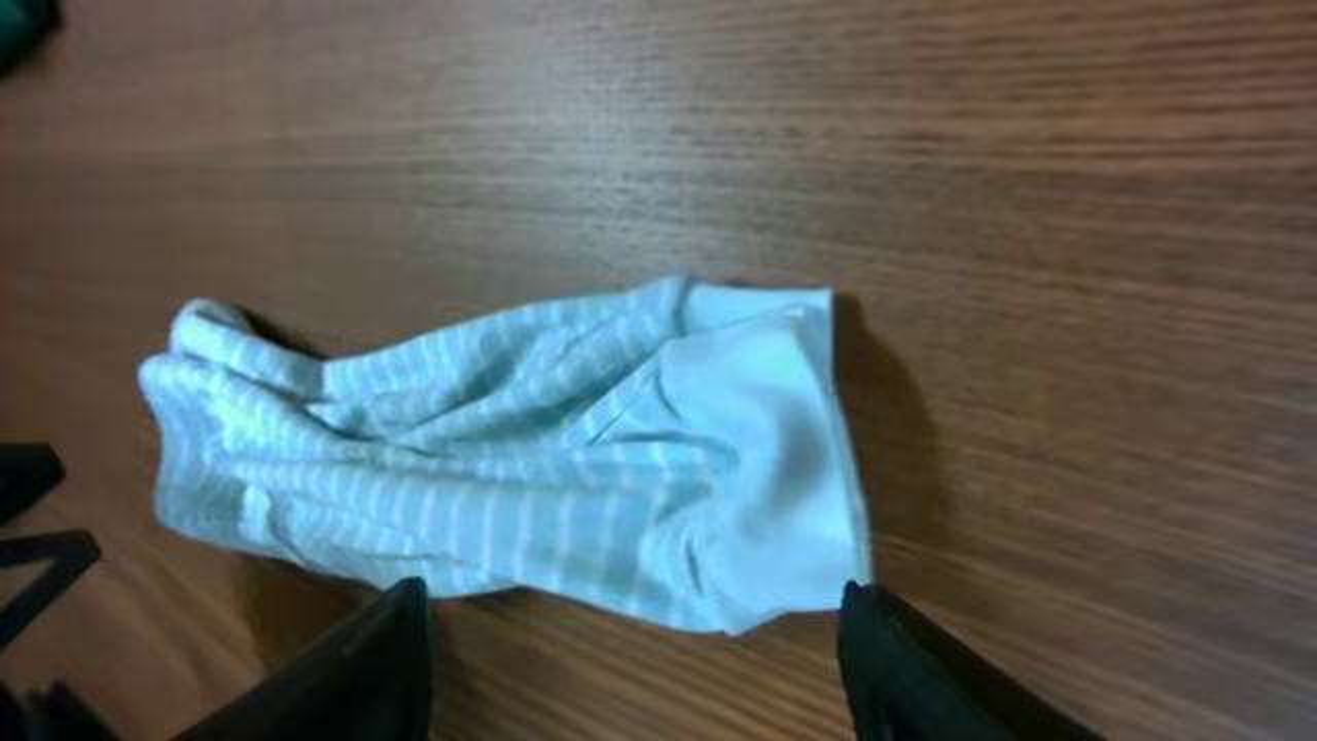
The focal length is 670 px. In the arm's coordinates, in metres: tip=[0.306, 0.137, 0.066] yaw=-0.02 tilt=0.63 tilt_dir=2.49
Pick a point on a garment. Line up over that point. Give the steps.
Garment: pixel (583, 449)
Going straight down, the gripper lands at: (775, 522)
Offset right in the image ≈ -0.056 m
Offset up in the image ≈ 0.008 m
Image right, in the arm's axes = (cos(yaw), sin(yaw)) = (cos(-0.02), sin(-0.02)) = (1.000, -0.020)
Image up, in the arm's axes = (-sin(yaw), cos(yaw)) = (0.020, 1.000)
Move = offset right · image right + offset up · image up = -0.056 · (1.000, -0.020) + 0.008 · (0.020, 1.000) = (-0.056, 0.009) m
New position = tip + move = (0.306, 0.137) + (-0.056, 0.009) = (0.250, 0.146) m
Distance to move = √((-0.056)² + 0.009²) = 0.057 m
Already lined up (within 0.02 m)? 0.057 ≥ 0.02, so no
